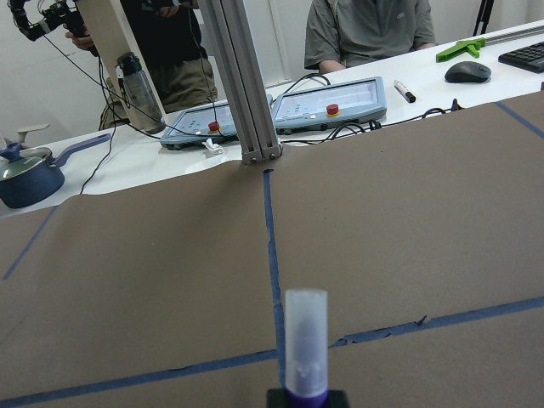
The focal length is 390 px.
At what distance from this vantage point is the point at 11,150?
3.291ft

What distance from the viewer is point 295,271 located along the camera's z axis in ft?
1.469

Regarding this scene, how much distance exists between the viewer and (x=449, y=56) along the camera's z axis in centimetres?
116.1

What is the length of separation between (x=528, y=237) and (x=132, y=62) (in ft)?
3.537

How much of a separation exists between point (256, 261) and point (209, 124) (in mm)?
645

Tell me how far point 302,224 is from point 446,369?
0.810 ft

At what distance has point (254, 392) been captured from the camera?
0.339m

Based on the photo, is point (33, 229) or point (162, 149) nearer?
point (33, 229)

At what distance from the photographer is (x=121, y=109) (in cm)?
131.9

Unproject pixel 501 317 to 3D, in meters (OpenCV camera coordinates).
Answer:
(0.200, 0.101, 0.343)

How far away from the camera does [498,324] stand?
0.338m

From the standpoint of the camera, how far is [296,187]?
59.1cm

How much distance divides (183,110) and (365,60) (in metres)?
0.737

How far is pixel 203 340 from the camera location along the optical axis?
1.304 feet

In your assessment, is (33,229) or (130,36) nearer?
(33,229)

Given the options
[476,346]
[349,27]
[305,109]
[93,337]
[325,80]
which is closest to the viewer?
[476,346]

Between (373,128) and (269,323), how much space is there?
0.488 meters

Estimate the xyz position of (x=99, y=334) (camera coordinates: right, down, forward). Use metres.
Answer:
(-0.193, 0.147, 0.438)

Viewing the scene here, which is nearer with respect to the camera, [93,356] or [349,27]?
[93,356]

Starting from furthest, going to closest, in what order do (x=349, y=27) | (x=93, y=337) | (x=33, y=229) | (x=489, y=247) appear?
(x=349, y=27)
(x=33, y=229)
(x=93, y=337)
(x=489, y=247)

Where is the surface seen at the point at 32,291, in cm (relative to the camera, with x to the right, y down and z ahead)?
(-32.7, 12.0, 53.4)

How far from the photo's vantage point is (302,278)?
0.437 metres

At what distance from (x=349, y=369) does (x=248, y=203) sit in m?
0.305
